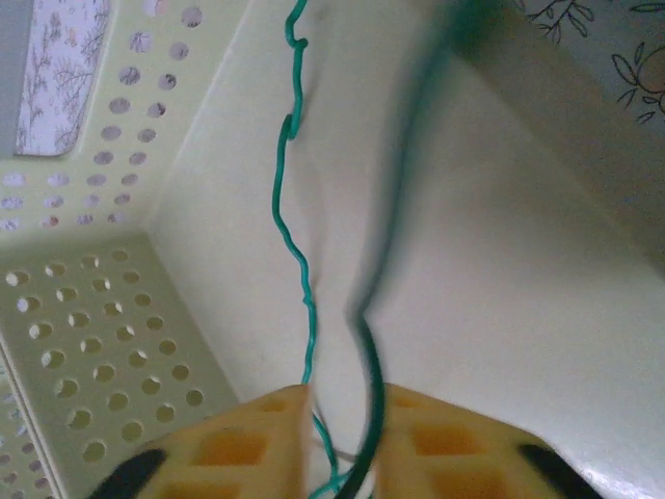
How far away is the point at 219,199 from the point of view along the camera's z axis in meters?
0.192

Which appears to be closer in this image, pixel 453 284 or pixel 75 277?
pixel 453 284

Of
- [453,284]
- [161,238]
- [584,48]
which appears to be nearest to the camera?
[584,48]

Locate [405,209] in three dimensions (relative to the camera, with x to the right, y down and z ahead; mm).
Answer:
(23, -13, 132)

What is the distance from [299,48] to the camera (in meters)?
0.144

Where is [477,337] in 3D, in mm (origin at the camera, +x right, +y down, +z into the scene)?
(44, 27, 125)

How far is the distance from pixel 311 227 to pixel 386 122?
1.98 inches

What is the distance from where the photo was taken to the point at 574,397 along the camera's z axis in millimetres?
111

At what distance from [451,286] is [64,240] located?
196 millimetres

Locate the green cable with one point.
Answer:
(277, 202)

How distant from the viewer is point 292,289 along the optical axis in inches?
6.80

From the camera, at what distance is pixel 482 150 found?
114 mm

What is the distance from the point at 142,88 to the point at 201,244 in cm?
7.8

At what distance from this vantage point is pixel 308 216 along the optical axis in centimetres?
15.9

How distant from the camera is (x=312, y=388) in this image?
17.7cm

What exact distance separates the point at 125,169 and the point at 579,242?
19.2cm

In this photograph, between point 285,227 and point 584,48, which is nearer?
point 584,48

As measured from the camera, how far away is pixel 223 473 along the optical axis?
0.193 feet
